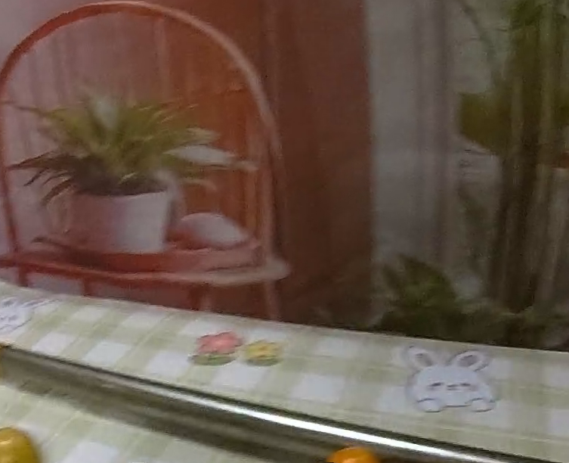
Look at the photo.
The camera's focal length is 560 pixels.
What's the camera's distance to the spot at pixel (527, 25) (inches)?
21.4
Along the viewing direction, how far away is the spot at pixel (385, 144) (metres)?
0.635
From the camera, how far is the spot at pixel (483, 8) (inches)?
21.6
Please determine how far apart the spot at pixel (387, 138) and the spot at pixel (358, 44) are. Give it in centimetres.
11.1
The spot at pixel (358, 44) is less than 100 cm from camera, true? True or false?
true
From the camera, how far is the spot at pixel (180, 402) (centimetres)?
38.4
